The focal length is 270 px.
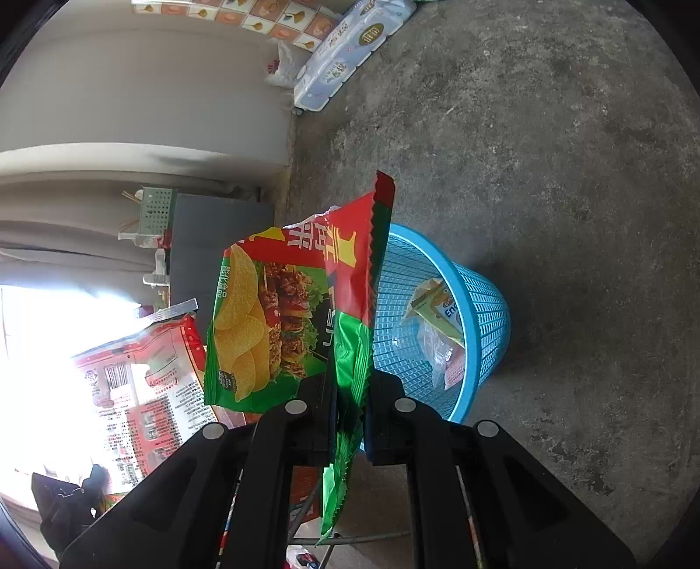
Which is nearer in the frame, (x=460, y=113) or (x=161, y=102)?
(x=460, y=113)

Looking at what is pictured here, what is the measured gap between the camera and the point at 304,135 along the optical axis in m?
0.876

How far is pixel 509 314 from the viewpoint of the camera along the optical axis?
33.2cm

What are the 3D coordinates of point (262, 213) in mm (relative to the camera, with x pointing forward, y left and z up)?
(1011, 339, 302)

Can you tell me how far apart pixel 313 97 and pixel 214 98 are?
39.9 cm

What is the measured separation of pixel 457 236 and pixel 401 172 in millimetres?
195

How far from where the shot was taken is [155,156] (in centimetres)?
71.3

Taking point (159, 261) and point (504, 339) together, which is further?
point (159, 261)

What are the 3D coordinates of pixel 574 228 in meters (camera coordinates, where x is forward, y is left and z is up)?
(0.260, -0.306, 0.082)

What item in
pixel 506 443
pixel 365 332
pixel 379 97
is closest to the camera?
pixel 506 443

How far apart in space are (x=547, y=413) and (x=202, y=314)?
1.017 m

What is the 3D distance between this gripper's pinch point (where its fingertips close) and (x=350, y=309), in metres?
0.049

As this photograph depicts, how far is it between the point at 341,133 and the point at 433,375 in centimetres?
67.4

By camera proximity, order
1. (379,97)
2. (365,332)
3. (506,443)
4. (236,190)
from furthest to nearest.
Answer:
(236,190) → (379,97) → (365,332) → (506,443)

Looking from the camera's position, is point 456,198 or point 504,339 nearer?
point 504,339

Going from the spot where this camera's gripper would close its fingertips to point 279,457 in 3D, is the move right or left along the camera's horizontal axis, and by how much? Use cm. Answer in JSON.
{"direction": "left", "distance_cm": 1.8}

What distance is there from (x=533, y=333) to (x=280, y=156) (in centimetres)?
99.7

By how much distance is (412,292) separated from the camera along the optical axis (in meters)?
0.419

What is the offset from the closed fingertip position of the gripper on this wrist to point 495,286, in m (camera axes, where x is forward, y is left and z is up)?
(0.216, -0.212, 0.040)

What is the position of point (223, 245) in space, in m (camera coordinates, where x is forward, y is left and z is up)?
(0.919, 0.460, 0.163)

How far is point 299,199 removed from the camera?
2.875ft

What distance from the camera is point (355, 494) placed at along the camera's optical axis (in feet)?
2.038

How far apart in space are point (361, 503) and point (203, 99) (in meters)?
1.450

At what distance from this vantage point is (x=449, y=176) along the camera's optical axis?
1.396 feet

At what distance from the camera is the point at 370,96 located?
0.586m

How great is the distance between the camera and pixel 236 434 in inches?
2.70

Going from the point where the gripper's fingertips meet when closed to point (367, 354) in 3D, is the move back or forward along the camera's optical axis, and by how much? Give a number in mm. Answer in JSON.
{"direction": "back", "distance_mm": 47}
